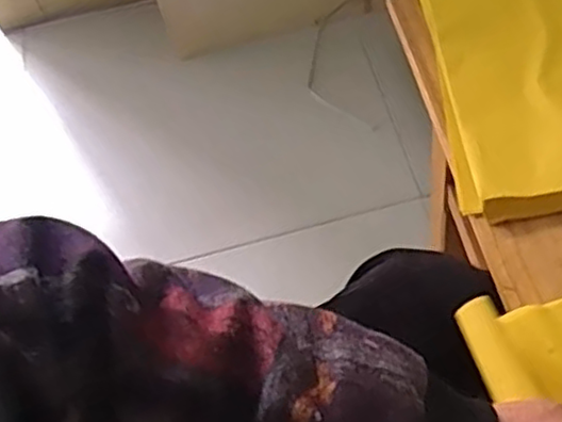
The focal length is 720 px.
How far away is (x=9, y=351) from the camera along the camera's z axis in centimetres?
27.6

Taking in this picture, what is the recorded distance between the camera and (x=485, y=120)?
1.770 feet

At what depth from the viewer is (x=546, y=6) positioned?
1.961 ft

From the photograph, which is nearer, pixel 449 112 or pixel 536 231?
pixel 536 231

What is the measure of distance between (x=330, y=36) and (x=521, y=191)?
0.784m

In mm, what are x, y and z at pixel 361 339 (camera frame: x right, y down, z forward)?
(39, 62, 349)

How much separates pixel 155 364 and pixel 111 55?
40.76 inches

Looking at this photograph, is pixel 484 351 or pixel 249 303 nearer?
pixel 249 303

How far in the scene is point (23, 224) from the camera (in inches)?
12.91

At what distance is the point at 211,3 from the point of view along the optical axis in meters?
1.217

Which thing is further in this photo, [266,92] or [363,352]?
[266,92]

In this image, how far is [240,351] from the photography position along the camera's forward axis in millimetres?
327

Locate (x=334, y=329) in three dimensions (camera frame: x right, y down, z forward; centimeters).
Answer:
(2.7, 5.8, 35.7)

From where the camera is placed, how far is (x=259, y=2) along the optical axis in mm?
1234

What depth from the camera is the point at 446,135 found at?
555 mm

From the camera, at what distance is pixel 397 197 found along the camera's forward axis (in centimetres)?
107.1

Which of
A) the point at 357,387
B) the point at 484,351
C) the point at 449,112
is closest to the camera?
the point at 357,387

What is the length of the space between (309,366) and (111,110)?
3.003ft

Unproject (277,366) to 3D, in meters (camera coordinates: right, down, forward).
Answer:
(-0.001, 0.068, 0.328)

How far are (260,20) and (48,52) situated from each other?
0.359 metres

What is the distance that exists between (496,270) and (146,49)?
3.056ft

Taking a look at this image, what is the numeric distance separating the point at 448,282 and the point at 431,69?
20.2 centimetres

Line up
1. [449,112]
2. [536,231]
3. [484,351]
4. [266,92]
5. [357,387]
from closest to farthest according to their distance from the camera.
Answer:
[357,387] < [484,351] < [536,231] < [449,112] < [266,92]
